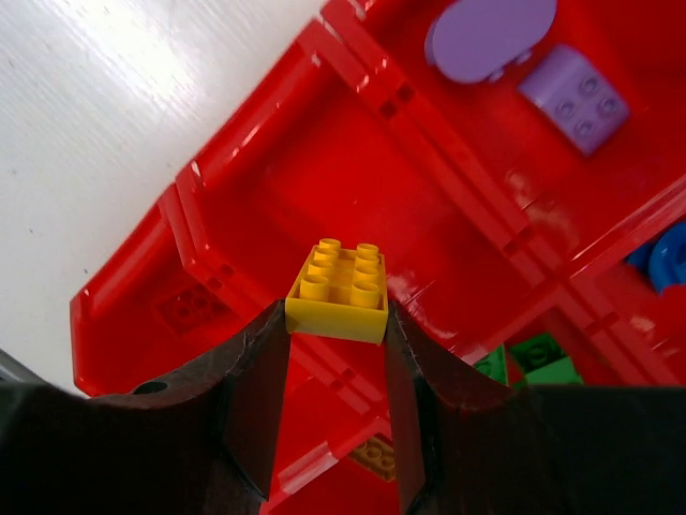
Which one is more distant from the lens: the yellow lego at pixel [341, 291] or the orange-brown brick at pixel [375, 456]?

The orange-brown brick.

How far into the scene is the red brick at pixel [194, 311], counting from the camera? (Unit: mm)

301 millimeters.

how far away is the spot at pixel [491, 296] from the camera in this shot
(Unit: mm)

232 millimeters.

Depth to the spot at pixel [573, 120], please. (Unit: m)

0.234 meters.

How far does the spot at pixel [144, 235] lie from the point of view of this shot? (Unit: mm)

249 millimeters.

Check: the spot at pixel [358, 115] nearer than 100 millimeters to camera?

No.

